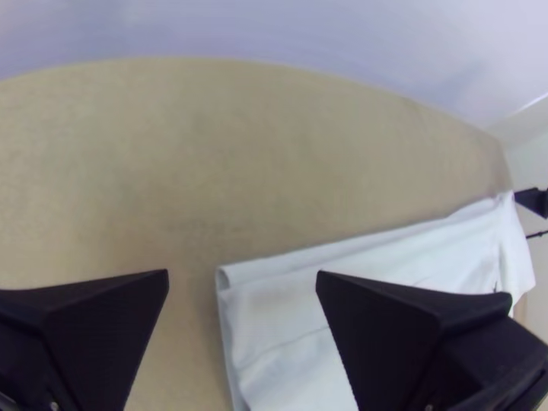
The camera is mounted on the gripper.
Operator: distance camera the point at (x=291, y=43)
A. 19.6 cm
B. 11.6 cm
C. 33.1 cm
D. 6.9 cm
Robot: C
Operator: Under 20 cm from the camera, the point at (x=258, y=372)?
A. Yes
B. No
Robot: A
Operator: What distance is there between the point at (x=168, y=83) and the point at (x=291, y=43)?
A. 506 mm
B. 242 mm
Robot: B
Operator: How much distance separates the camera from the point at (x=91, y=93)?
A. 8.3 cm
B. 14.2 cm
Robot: B
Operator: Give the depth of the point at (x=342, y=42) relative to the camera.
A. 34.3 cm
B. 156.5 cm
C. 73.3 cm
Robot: A
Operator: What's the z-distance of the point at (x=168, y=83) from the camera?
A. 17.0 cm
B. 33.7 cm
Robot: A
